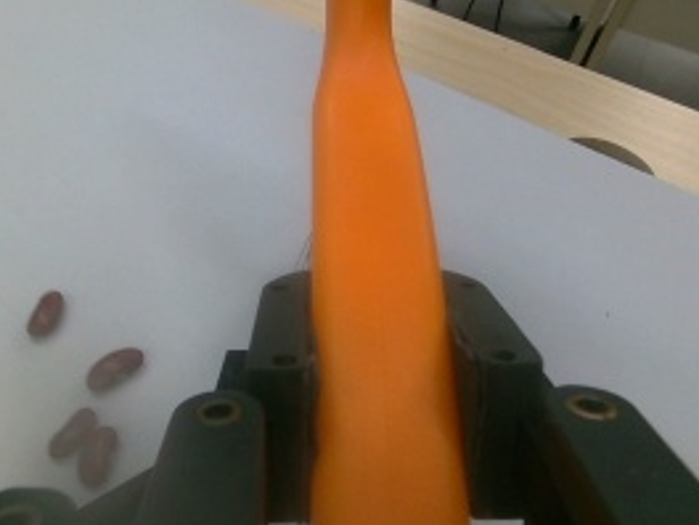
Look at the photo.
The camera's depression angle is 50 degrees.
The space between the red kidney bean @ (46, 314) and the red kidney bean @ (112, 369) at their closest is 19 mm.
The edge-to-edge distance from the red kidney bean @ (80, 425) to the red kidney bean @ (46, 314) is 29 mm.
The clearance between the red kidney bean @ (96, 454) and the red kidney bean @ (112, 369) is 13 mm.
